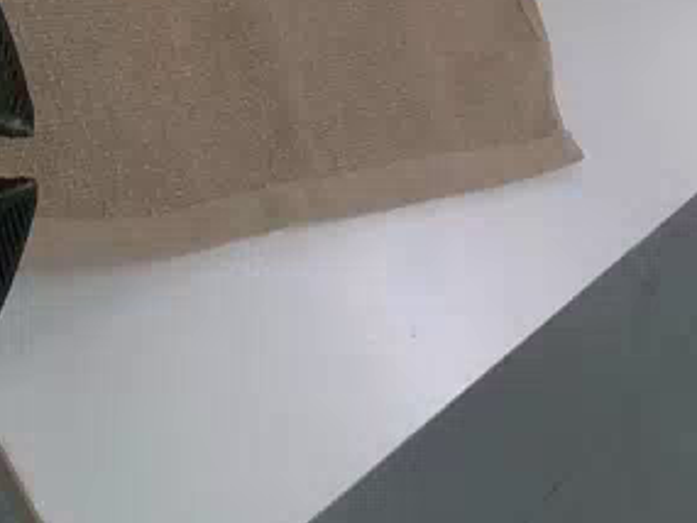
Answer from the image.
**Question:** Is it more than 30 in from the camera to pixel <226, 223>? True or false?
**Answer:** False.

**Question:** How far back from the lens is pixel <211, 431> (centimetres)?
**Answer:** 30.0

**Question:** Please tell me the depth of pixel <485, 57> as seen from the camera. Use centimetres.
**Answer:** 41.1

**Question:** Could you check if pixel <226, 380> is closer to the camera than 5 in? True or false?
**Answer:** False.

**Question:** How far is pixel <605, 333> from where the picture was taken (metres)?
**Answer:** 1.702

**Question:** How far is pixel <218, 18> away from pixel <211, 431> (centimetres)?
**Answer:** 14.1

